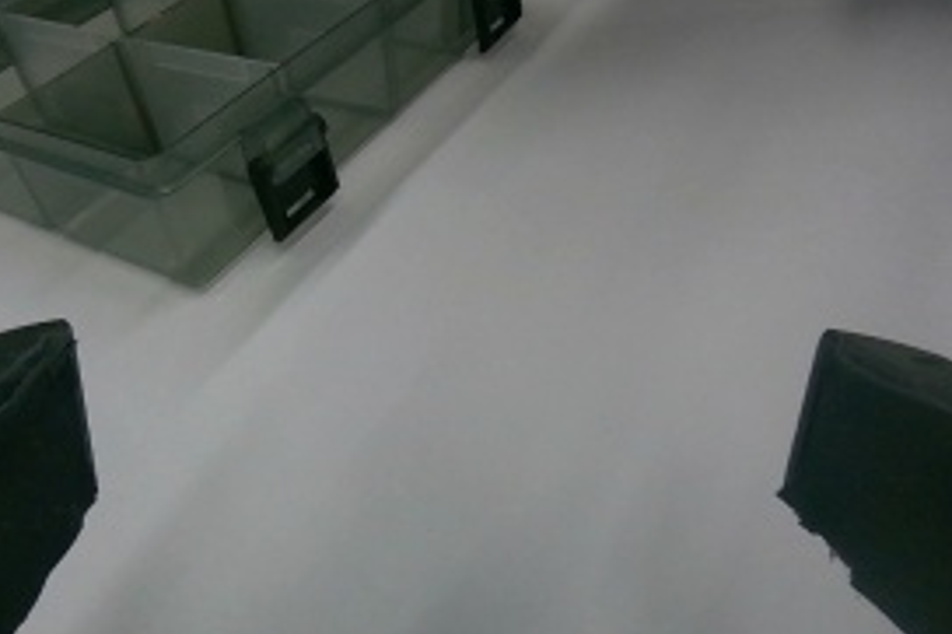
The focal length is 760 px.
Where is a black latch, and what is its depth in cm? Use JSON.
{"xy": [288, 159], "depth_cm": 20.0}
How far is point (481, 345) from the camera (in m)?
0.182
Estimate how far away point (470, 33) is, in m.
0.274
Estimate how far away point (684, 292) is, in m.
0.185
